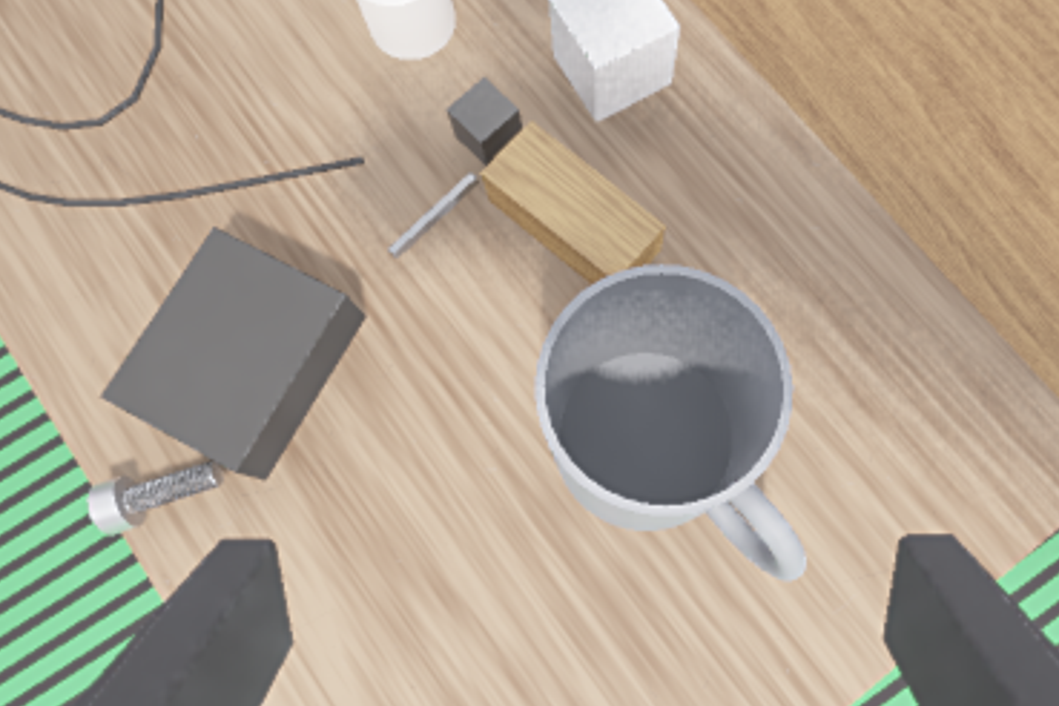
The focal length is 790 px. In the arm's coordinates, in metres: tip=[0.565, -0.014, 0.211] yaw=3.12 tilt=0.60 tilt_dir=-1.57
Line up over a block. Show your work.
Block: at (569, 208)
Spot straight below the gripper: (595, 575)
Gap right in the picture ≈ -0.010 m
Gap up in the picture ≈ 0.156 m
Picture right, in the arm's axes = (cos(yaw), sin(yaw)) = (cos(3.12), sin(3.12)) = (-1.000, 0.022)
Picture up, in the arm's axes = (-sin(yaw), cos(yaw)) = (-0.022, -1.000)
Move = gap right * picture right + gap up * picture up = -0.010 * (-1.000, 0.022) + 0.156 * (-0.022, -1.000) = (0.007, -0.156) m
Goal = tip + move = (0.565, -0.014) + (0.007, -0.156) = (0.572, -0.170) m
Length of the move = sqrt(0.007^2 + (-0.156)^2) = 0.156 m
Lined up before the move (within 0.02 m)? 0.156 >= 0.02, so no
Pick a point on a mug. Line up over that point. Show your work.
Mug: at (670, 408)
Spot straight below the gripper: (595, 575)
Gap right in the picture ≈ 0.033 m
Gap up in the picture ≈ 0.072 m
Picture right, in the arm's axes = (cos(yaw), sin(yaw)) = (cos(3.12), sin(3.12)) = (-1.000, 0.022)
Picture up, in the arm's axes = (-sin(yaw), cos(yaw)) = (-0.022, -1.000)
Move = gap right * picture right + gap up * picture up = 0.033 * (-1.000, 0.022) + 0.072 * (-0.022, -1.000) = (-0.035, -0.071) m
Goal = tip + move = (0.565, -0.014) + (-0.035, -0.071) = (0.530, -0.085) m
Length of the move = sqrt((-0.035)^2 + (-0.071)^2) = 0.079 m
Lined up before the move (within 0.02 m)? 0.079 >= 0.02, so no
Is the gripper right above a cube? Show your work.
Cube: at (483, 121)
Spot straight below the gripper: (595, 575)
Gap right in the picture ≈ -0.049 m
Gap up in the picture ≈ 0.201 m
Picture right, in the arm's axes = (cos(yaw), sin(yaw)) = (cos(3.12), sin(3.12)) = (-1.000, 0.022)
Picture up, in the arm's axes = (-sin(yaw), cos(yaw)) = (-0.022, -1.000)
Move = gap right * picture right + gap up * picture up = -0.049 * (-1.000, 0.022) + 0.201 * (-0.022, -1.000) = (0.045, -0.202) m
Goal = tip + move = (0.565, -0.014) + (0.045, -0.202) = (0.610, -0.216) m
Length of the move = sqrt(0.045^2 + (-0.202)^2) = 0.207 m
Lined up (within 0.02 m)? 0.207 >= 0.02, so no
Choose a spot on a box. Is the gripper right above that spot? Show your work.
Box: at (236, 354)
Spot straight below the gripper: (595, 575)
Gap right in the picture ≈ -0.148 m
Gap up in the picture ≈ 0.090 m
Picture right, in the arm's axes = (cos(yaw), sin(yaw)) = (cos(3.12), sin(3.12)) = (-1.000, 0.022)
Picture up, in the arm's axes = (-sin(yaw), cos(yaw)) = (-0.022, -1.000)
Move = gap right * picture right + gap up * picture up = -0.148 * (-1.000, 0.022) + 0.090 * (-0.022, -1.000) = (0.146, -0.093) m
Goal = tip + move = (0.565, -0.014) + (0.146, -0.093) = (0.711, -0.107) m
Length of the move = sqrt(0.146^2 + (-0.093)^2) = 0.173 m
Lined up (within 0.02 m)? 0.173 >= 0.02, so no
